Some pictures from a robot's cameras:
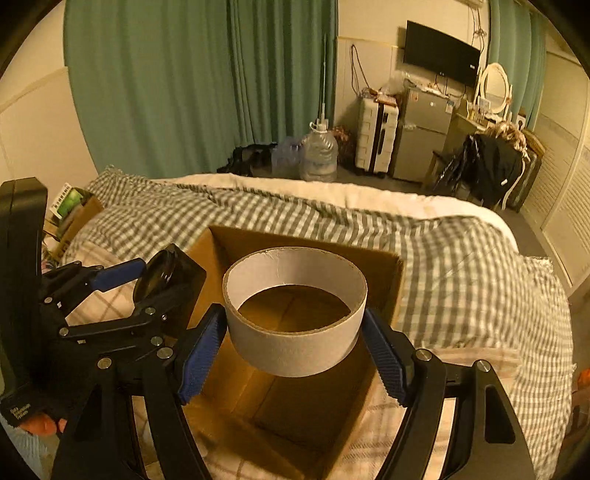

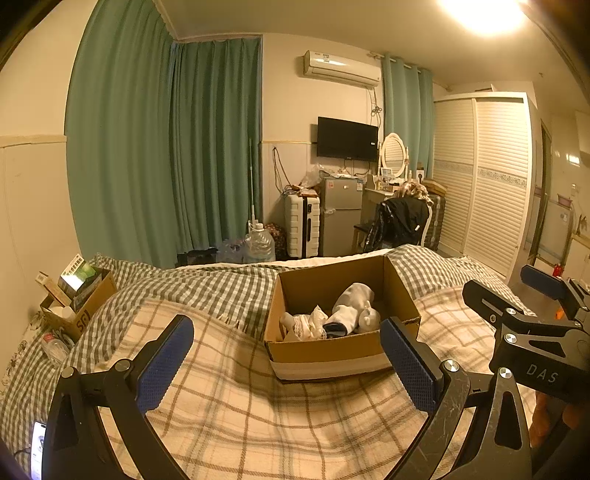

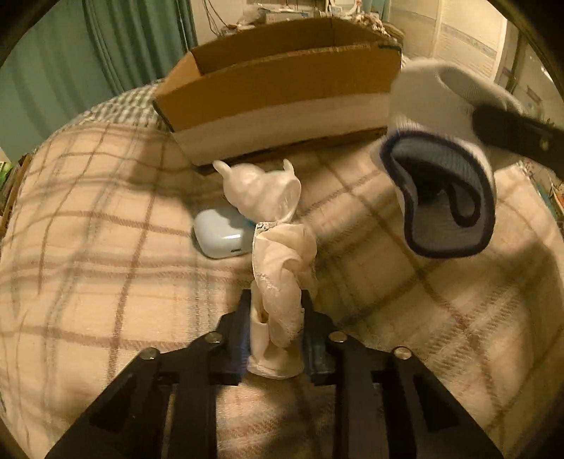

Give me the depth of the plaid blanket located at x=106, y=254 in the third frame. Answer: It's roughly 117 mm from the lens.
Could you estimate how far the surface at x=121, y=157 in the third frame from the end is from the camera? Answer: Estimated at 767 mm.
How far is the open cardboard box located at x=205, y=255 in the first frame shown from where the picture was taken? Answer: I'd say 265 mm.
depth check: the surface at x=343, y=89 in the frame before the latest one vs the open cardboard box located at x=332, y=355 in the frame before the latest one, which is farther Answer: I'd go with the surface at x=343, y=89 in the frame before the latest one.
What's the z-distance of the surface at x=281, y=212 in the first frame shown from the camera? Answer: Maybe 411 mm.
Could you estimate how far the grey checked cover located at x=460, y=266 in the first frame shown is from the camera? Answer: 236 mm or so.
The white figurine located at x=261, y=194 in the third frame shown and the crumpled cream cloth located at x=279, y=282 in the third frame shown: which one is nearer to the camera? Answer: It's the crumpled cream cloth.
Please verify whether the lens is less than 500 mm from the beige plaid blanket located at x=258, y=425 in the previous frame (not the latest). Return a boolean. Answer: true
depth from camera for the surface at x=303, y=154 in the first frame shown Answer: That's 1529 mm.
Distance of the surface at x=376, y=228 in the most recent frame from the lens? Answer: Estimated at 133 mm.
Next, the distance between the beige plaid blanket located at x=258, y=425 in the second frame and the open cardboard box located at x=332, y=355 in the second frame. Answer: About 139 mm.
